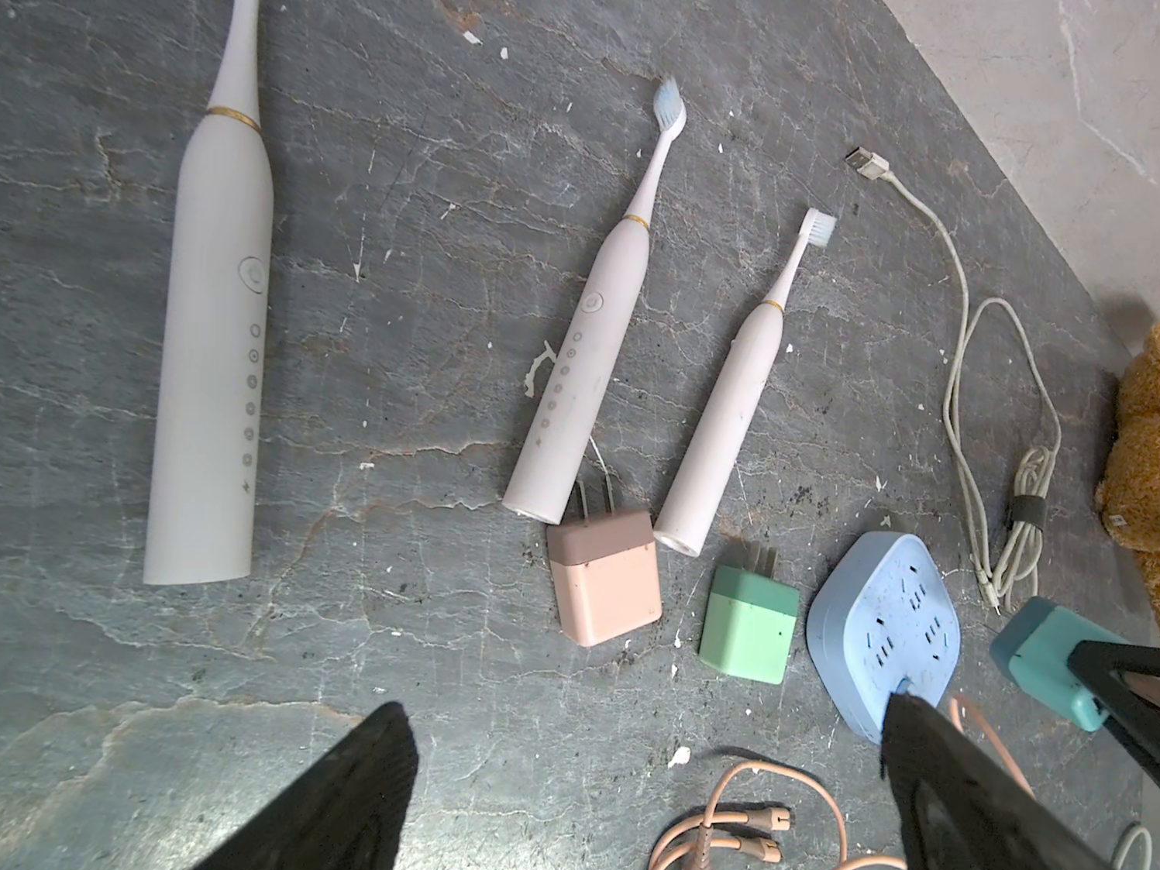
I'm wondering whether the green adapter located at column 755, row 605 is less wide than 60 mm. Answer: Yes
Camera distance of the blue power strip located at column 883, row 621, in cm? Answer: About 29.3 cm
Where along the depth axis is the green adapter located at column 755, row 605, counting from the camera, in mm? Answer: About 250 mm
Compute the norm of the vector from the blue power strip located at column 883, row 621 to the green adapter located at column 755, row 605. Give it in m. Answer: About 0.094 m
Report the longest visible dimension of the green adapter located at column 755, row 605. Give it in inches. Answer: About 2.7 in
